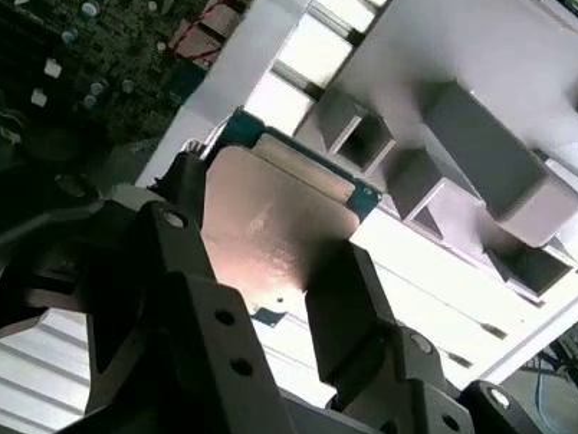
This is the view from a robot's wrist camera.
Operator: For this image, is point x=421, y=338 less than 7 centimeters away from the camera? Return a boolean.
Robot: false
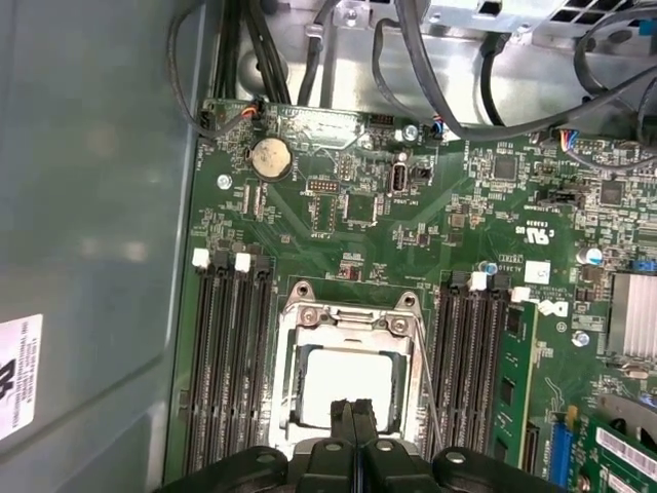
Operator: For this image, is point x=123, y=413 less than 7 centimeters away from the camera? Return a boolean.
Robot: false
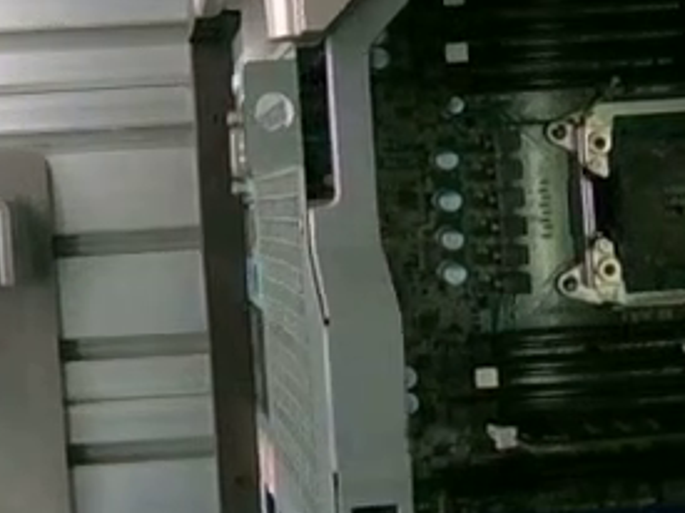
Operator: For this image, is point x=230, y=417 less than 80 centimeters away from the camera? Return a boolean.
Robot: true
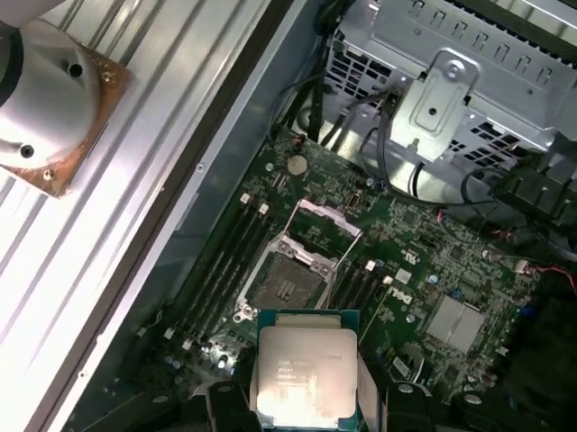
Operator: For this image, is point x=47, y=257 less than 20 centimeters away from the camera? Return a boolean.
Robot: false
